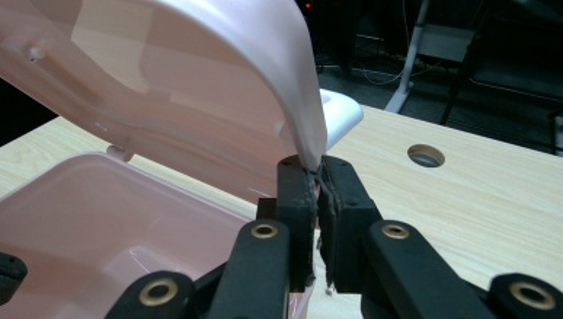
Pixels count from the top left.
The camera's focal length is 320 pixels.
<question>Work out how far the point at (342,302) is from the camera's viewpoint.
Options: 15 centimeters | 29 centimeters | 8 centimeters</question>
<answer>29 centimeters</answer>
<question>Of the two, the point at (358,261) and the point at (508,76), which one is farther back?
Options: the point at (508,76) | the point at (358,261)</question>
<answer>the point at (508,76)</answer>
<question>The point at (466,32) — depth?
Options: 139 centimeters | 230 centimeters</question>
<answer>139 centimeters</answer>
<question>Find the depth of the point at (294,219).
Options: 4 centimeters | 8 centimeters</question>
<answer>8 centimeters</answer>
<question>Which one's further back, the point at (368,178) or the point at (488,57)?
Options: the point at (488,57) | the point at (368,178)</question>
<answer>the point at (488,57)</answer>
